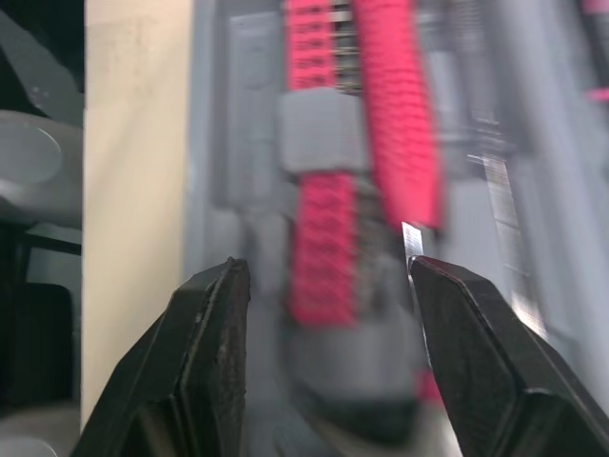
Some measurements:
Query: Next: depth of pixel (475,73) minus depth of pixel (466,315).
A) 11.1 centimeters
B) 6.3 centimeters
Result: B) 6.3 centimeters
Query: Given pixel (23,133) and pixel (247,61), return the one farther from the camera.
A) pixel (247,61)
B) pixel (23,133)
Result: B) pixel (23,133)
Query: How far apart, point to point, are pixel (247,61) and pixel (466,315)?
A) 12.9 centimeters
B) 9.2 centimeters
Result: A) 12.9 centimeters
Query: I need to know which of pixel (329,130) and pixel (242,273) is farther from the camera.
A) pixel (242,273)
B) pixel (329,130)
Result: B) pixel (329,130)
